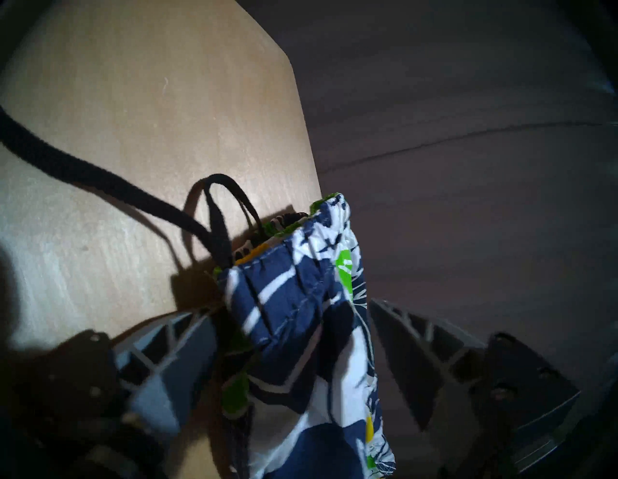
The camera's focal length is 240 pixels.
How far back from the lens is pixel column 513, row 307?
73.1 cm
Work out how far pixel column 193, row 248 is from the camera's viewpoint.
11.3 cm
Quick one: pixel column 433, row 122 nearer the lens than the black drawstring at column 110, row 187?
No
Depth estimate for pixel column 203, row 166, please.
12.8 cm
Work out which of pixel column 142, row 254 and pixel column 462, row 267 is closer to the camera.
Pixel column 142, row 254
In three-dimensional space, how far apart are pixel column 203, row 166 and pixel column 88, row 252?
7.6 cm
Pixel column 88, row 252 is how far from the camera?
6.8 cm
